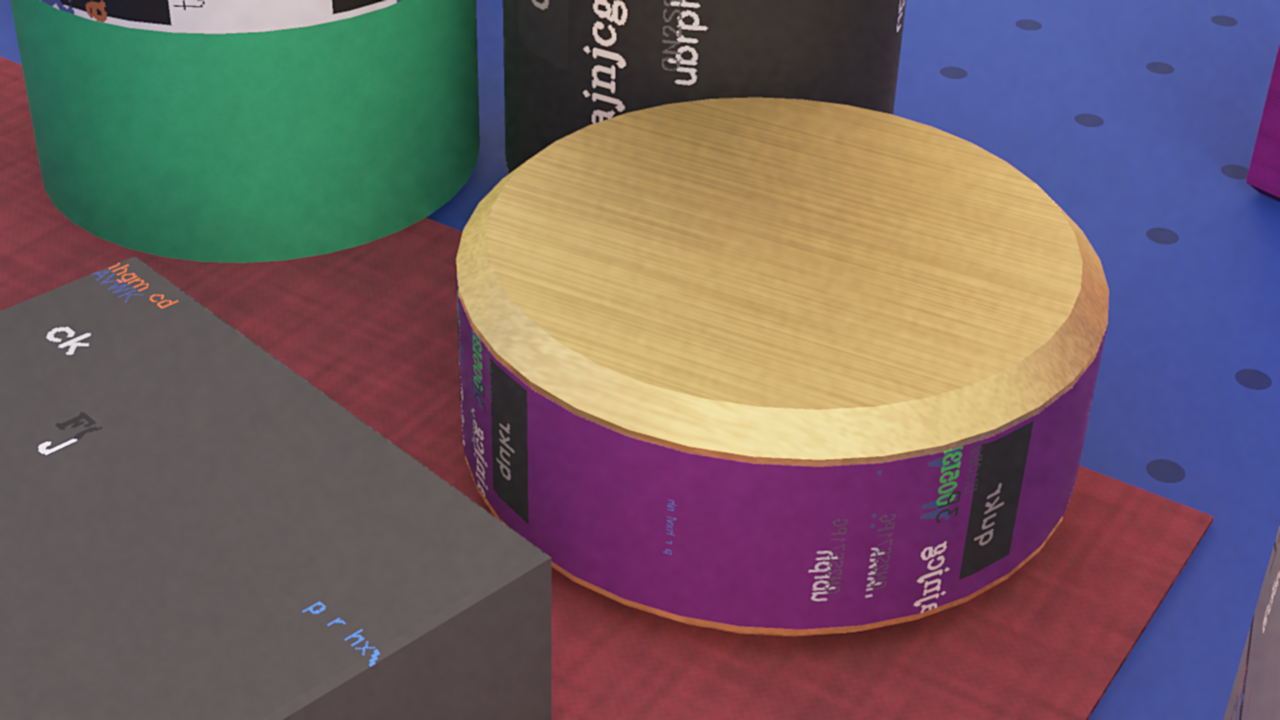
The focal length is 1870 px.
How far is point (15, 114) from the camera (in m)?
0.339
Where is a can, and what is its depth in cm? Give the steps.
Location: (777, 363)
Opposite edges: (459, 352), (1095, 381)
Apparent size = sqrt((1095 - 459)**2 + (381 - 352)**2) = 637 px
Physical size ~ 8.0 cm
Depth = focal length * physical size / apparent size = 1870 * 8.0 / 637 = 23.5 cm
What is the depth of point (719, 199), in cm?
25.1
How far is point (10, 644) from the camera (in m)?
0.190
